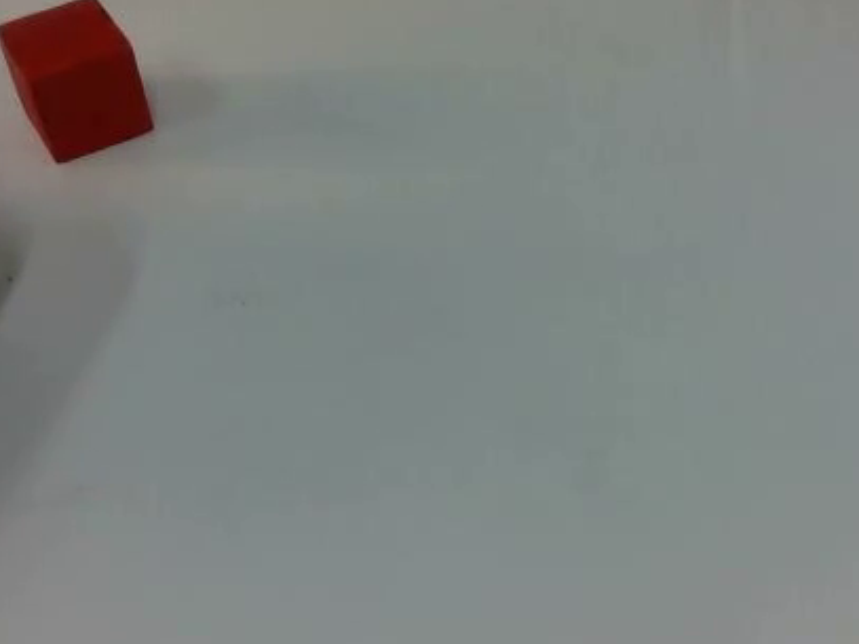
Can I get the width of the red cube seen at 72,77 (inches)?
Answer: 2.1 in
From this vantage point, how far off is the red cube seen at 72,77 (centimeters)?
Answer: 58.0 cm
